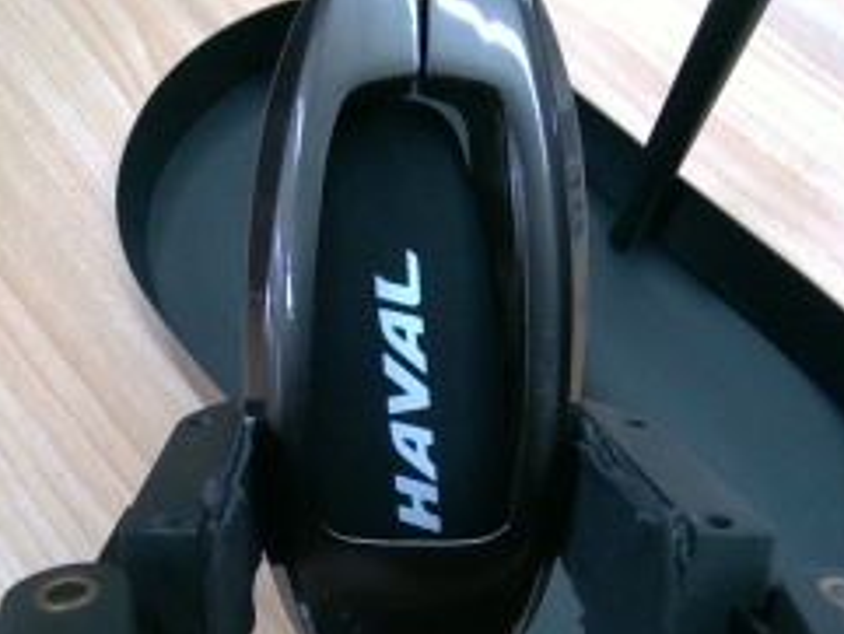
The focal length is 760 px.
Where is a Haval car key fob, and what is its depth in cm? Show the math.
Pixel: (414, 246)
Opposite edges: (250, 340), (579, 353)
Apparent size = sqrt((579 - 250)^2 + (353 - 340)^2) = 329 px
Actual size ≈ 3.9 cm
Depth = focal length * actual size / apparent size = 760 * 3.9 / 329 = 9.0 cm
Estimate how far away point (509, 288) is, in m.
0.09
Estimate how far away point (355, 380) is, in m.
0.09
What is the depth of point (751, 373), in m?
0.25
